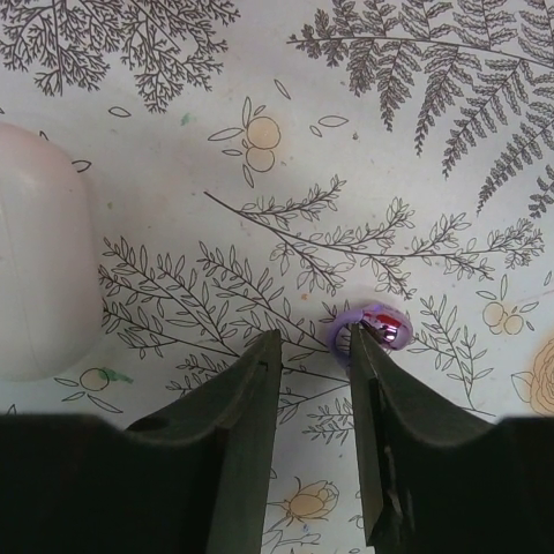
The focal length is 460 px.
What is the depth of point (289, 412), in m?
0.16
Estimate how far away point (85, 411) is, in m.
0.14
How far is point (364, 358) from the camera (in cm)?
11.6
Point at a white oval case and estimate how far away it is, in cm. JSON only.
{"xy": [13, 255], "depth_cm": 10.8}
